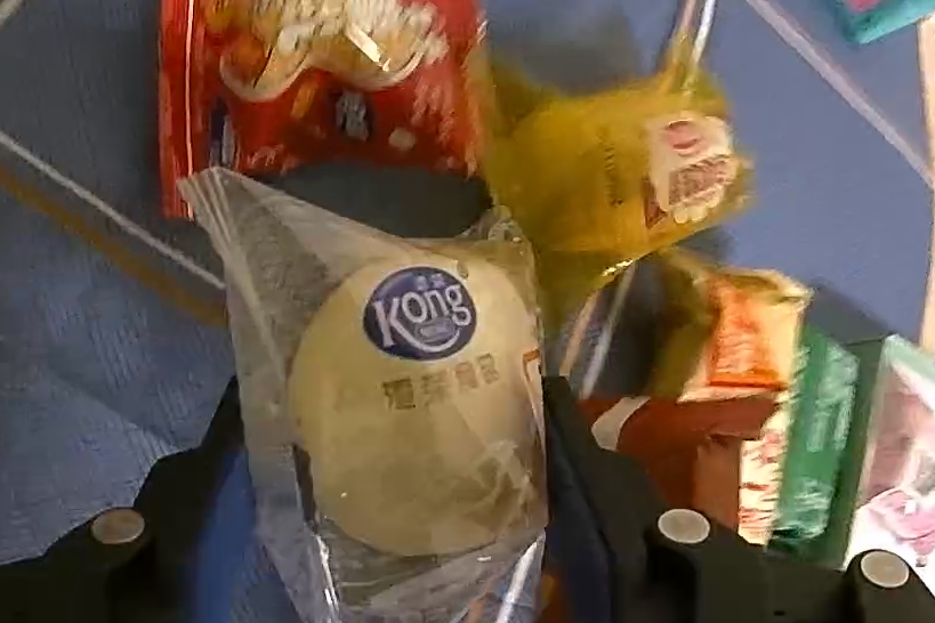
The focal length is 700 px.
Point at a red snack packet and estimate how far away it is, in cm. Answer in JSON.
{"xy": [277, 72], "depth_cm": 15.5}
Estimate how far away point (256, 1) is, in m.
0.155
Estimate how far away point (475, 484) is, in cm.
9.7
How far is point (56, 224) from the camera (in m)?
0.160
